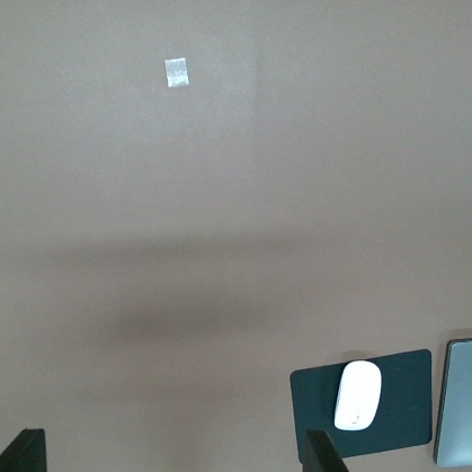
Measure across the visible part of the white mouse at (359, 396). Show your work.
Physical size: about 6.1 cm
Edges: (338, 392), (379, 400)
Size in the image = sqrt((379 - 338)^2 + (400 - 392)^2) = 42 px
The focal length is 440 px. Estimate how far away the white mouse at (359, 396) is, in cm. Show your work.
Distance = focal length * physical size / size in the image = 440 * 6.1 / 42 = 63.9 cm
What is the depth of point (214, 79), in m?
0.511
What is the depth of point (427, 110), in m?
0.531
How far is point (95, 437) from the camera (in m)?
0.643
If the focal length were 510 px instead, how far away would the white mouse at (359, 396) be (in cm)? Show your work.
Distance = focal length * physical size / size in the image = 510 * 6.1 / 42 = 74.1 cm
